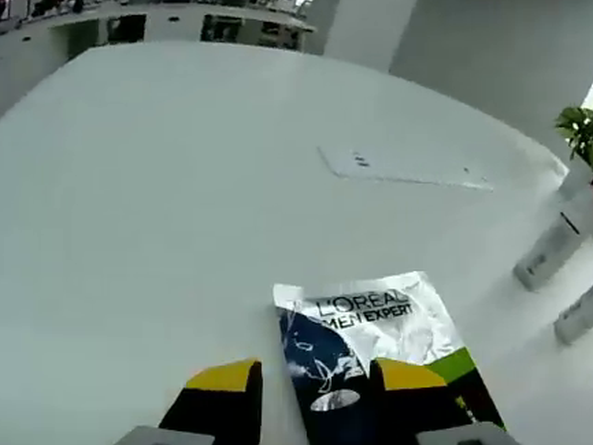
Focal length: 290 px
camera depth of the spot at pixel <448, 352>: 149 millimeters.
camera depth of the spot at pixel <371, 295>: 167 millimeters.
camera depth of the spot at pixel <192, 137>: 270 millimeters.
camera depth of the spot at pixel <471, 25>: 2025 millimeters.
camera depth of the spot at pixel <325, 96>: 465 millimeters.
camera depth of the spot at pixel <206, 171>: 234 millimeters.
